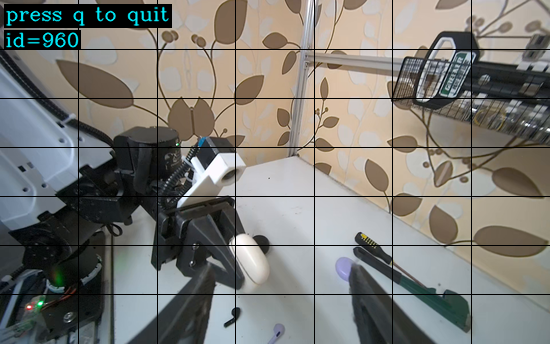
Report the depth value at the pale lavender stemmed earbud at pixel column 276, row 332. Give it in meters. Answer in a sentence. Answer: The camera is 0.320 meters from the pale lavender stemmed earbud at pixel column 276, row 332.
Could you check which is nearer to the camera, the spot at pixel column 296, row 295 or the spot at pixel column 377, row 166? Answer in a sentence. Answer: I'd say the spot at pixel column 296, row 295.
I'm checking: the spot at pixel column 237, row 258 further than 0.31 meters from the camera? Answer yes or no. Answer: no
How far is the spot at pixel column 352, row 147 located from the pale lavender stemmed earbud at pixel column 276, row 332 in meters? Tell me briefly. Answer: Roughly 0.604 meters.
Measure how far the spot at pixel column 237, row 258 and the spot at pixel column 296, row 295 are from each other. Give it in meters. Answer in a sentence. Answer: My estimate is 0.242 meters.
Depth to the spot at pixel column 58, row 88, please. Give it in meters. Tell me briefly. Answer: Approximately 0.455 meters.
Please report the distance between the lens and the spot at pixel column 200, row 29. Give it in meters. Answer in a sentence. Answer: The camera is 0.578 meters from the spot at pixel column 200, row 29.
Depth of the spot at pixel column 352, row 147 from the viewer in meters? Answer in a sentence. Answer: That's 0.744 meters.
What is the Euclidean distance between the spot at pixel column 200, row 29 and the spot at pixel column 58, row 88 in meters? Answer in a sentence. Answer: It's about 0.375 meters.
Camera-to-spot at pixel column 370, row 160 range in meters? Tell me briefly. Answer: About 0.695 meters.
